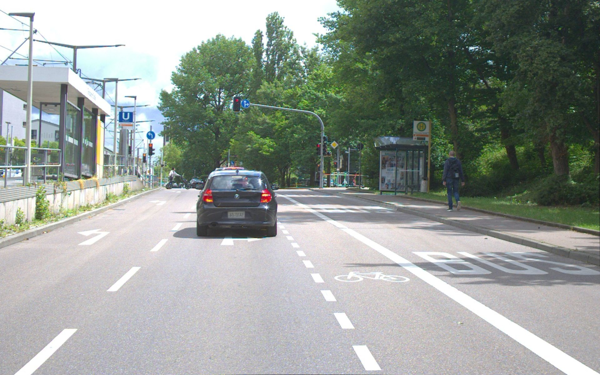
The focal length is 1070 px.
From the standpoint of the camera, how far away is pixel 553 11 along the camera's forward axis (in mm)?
34395

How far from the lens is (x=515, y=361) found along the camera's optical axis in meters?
8.48

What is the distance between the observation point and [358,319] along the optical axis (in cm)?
1070

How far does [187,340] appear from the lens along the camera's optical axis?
944 centimetres

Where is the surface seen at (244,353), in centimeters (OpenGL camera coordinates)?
(-43, -136, -863)

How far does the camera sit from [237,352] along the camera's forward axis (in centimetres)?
883

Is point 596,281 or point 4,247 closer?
point 596,281

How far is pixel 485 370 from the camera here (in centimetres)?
807

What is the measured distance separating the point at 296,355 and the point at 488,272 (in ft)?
24.3

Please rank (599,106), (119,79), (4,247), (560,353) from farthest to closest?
(119,79) → (599,106) → (4,247) → (560,353)

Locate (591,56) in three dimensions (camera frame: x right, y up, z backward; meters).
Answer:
(9.44, 4.06, -34.41)

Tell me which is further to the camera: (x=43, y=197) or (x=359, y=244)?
(x=43, y=197)

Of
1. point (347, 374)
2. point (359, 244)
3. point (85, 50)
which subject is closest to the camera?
point (347, 374)

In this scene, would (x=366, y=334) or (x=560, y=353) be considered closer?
(x=560, y=353)

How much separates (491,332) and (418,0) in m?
36.9

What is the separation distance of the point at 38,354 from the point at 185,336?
1.44 m

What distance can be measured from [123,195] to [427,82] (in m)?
14.1

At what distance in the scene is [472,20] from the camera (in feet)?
156

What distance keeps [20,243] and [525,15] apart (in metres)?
19.0

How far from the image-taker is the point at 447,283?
46.2ft

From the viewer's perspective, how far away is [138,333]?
968cm

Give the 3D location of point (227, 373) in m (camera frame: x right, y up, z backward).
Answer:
(-0.51, -1.37, -7.80)

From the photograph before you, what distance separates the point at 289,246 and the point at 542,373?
1267cm
